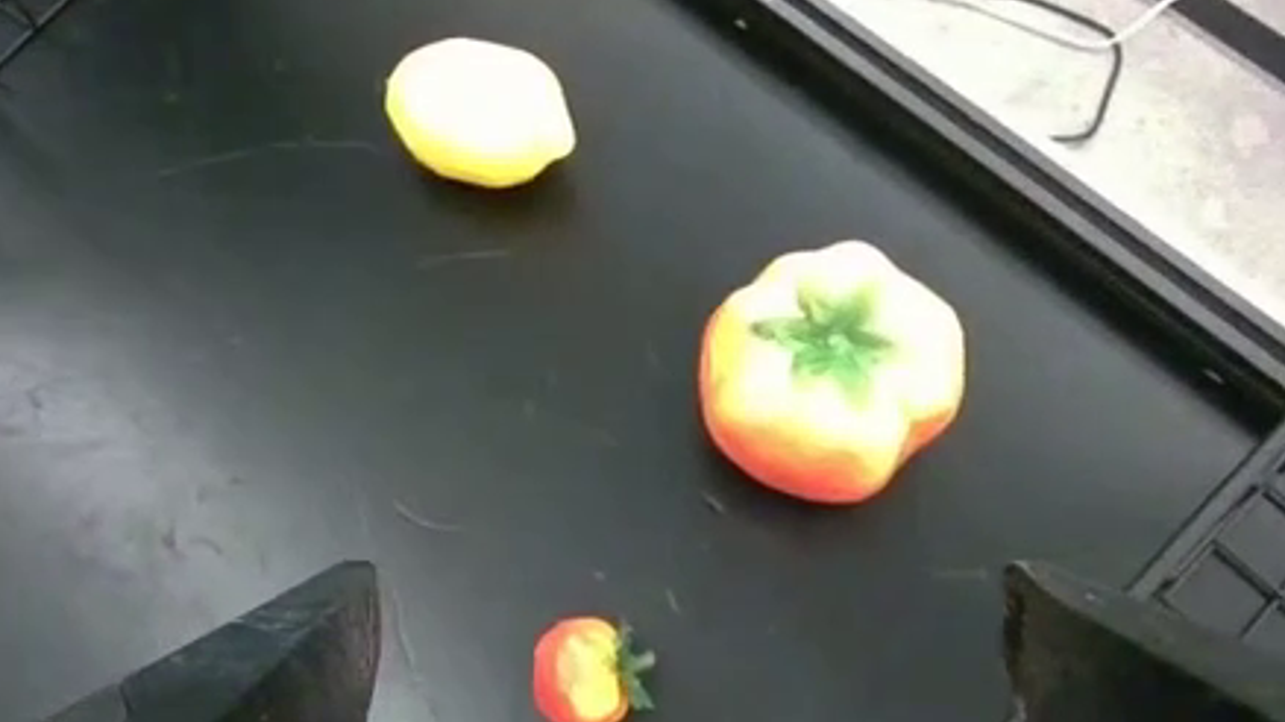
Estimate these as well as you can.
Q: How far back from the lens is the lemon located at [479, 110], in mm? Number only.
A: 335
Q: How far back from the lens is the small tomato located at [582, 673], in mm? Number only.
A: 282
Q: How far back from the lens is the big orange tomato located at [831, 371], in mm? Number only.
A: 277
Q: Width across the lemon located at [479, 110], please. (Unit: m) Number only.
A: 0.068
